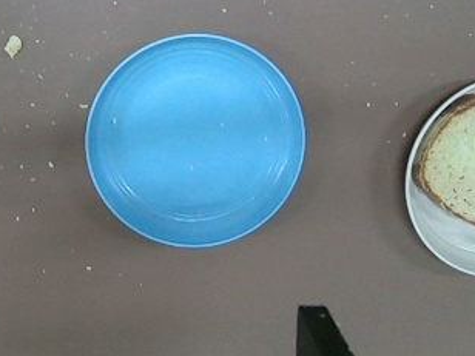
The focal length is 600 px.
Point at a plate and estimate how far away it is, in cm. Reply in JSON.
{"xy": [195, 141], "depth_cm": 55.7}
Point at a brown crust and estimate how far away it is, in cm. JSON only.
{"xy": [469, 100], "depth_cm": 54.6}
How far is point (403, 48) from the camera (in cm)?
55.4
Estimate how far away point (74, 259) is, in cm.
57.9
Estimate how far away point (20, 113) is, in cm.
55.4
